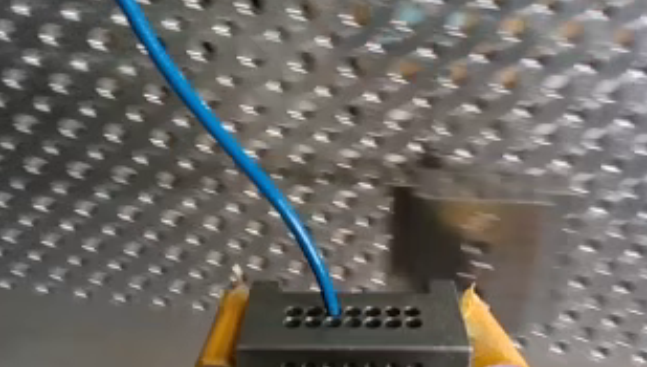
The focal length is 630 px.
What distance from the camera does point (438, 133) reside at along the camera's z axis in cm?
26.2

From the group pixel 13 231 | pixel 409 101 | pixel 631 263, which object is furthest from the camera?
pixel 13 231

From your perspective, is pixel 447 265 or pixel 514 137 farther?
pixel 447 265

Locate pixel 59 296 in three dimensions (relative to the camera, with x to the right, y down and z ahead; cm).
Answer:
(-13.5, 5.8, 32.6)

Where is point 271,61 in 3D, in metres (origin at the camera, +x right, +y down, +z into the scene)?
(-0.021, -0.048, 0.256)

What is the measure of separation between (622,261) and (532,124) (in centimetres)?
8.0

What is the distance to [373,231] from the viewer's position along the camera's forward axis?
0.287 m

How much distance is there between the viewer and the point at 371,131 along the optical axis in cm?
26.5

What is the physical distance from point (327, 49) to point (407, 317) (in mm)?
157

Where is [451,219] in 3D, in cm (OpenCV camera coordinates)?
(5.7, 1.6, 28.0)

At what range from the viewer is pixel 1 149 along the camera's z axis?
0.289 metres

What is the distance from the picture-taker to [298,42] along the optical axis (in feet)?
0.825

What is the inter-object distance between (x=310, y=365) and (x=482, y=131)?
173 millimetres

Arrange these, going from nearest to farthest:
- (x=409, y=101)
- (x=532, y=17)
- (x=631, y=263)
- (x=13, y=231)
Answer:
(x=532, y=17), (x=409, y=101), (x=631, y=263), (x=13, y=231)

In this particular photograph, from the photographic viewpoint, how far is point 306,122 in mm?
266

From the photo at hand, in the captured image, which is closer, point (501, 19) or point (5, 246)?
point (501, 19)

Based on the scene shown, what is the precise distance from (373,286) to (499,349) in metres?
0.189

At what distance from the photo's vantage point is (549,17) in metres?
0.237

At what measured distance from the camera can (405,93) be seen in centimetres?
25.6

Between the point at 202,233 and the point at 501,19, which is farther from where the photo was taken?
the point at 202,233

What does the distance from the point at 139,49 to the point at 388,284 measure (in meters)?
0.152

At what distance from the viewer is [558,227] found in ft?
0.904

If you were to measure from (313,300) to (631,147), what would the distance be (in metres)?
0.189
